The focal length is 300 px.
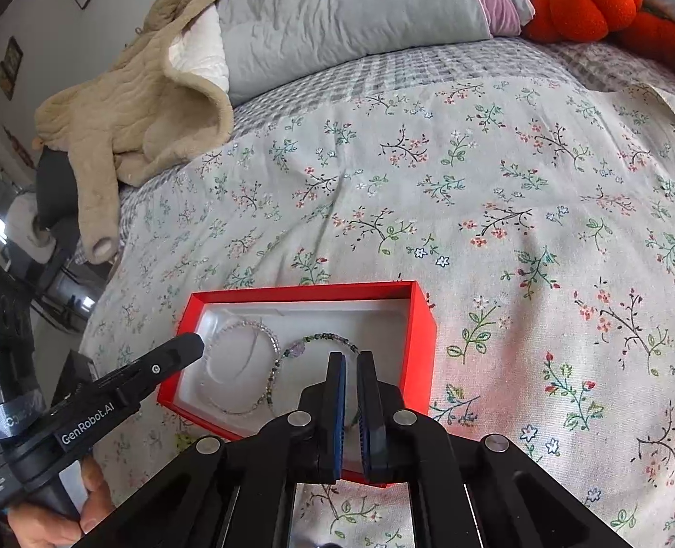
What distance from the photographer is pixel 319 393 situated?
0.095 m

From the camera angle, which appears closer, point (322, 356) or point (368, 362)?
point (368, 362)

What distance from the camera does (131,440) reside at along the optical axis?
8.93 inches

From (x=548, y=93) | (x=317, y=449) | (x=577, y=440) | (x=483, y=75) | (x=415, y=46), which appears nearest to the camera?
(x=317, y=449)

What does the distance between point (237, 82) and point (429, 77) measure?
18.40 inches

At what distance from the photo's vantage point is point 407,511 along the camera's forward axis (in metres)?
0.117

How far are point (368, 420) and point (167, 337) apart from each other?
0.292m

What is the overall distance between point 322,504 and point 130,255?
613 mm

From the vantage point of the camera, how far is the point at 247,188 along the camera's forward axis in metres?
0.393

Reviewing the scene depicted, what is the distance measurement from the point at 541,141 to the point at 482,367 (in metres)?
0.235

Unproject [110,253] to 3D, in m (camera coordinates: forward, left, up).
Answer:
(0.665, 0.652, 0.067)

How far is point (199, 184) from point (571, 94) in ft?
1.792

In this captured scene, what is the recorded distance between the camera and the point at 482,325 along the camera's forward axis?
163mm

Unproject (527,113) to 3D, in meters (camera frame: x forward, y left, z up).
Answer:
(0.232, -0.197, 0.173)

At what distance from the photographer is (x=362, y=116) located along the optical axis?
0.318 metres

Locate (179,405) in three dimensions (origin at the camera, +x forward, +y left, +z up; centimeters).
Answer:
(17.9, 11.7, -9.4)

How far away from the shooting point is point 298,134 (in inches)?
14.00

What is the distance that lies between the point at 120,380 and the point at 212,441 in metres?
0.079

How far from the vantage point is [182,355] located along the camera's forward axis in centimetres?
15.8

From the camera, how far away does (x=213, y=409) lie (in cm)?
17.1

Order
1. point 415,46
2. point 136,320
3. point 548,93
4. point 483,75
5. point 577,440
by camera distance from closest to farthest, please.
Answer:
point 577,440, point 548,93, point 483,75, point 136,320, point 415,46

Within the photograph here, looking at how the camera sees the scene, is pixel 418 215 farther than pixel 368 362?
Yes

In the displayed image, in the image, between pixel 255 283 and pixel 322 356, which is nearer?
pixel 322 356
